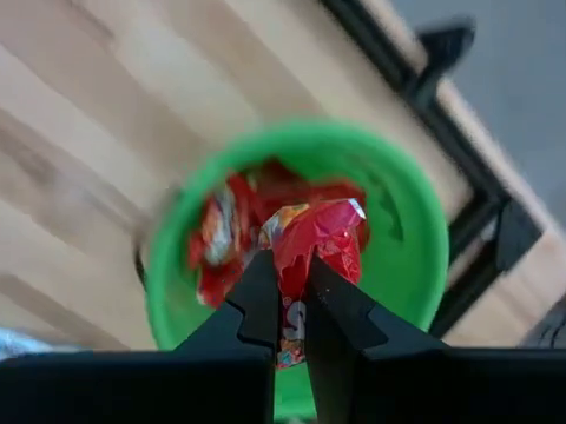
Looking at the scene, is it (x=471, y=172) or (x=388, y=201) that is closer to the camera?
(x=388, y=201)

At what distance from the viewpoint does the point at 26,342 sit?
0.287 m

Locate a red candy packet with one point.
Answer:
(316, 240)

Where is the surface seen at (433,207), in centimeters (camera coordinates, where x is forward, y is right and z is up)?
(21.3, 8.1, 0.2)

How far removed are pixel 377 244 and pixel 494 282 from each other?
0.200m

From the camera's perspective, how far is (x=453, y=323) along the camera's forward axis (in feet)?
1.289

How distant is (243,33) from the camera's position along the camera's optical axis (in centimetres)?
28.7

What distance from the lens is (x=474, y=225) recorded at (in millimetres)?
369

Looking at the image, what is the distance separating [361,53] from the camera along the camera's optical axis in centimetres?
31.7

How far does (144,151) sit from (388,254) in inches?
7.62

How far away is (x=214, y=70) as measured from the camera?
28.8cm

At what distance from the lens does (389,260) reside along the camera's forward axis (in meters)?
0.257

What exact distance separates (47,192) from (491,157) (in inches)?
15.03

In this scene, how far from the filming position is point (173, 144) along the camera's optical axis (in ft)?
0.959

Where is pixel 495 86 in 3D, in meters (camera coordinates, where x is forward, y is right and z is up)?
(1.337, 0.723, 0.428)

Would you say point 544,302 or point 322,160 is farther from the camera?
point 544,302

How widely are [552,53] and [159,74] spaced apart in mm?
1562

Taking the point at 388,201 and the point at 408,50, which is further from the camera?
the point at 408,50
